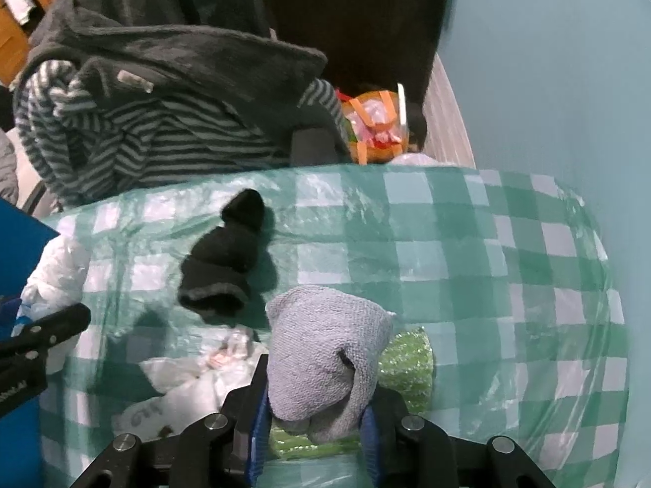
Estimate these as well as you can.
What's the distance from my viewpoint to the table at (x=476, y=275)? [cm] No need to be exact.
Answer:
about 20 cm
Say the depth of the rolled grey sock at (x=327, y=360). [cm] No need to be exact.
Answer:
about 9 cm
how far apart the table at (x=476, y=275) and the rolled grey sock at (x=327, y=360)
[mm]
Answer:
about 164 mm
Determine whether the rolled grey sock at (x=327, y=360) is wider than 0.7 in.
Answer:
yes
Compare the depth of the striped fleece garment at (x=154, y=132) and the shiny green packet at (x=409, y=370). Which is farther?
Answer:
the striped fleece garment
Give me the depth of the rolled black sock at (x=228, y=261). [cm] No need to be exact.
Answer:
about 18 cm
